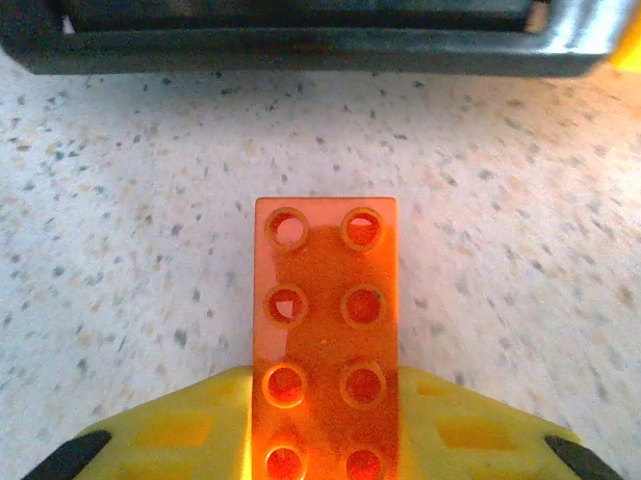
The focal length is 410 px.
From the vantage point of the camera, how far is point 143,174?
0.361 ft

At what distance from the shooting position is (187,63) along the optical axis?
84 mm

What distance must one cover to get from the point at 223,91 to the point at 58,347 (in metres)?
0.082

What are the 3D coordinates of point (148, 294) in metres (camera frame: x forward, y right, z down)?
(0.108, -0.046, 0.015)

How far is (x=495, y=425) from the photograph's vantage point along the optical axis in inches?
2.60

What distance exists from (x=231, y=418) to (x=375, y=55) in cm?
7.1

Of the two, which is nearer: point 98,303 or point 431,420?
point 431,420

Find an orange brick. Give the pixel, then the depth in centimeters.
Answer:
[325,286], 8.9 centimeters

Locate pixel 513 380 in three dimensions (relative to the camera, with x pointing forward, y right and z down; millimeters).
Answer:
(101, 49, 36)

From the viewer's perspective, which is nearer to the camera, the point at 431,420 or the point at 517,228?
the point at 431,420

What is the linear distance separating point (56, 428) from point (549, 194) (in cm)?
14.4

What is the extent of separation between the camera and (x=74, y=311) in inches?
4.27

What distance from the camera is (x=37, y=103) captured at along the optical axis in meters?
0.113

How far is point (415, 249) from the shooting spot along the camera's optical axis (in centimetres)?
10.5

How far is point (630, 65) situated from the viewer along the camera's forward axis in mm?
77

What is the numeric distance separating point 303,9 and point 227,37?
0.016 metres

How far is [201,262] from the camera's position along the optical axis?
0.353 ft

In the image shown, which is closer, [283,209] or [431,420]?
[431,420]
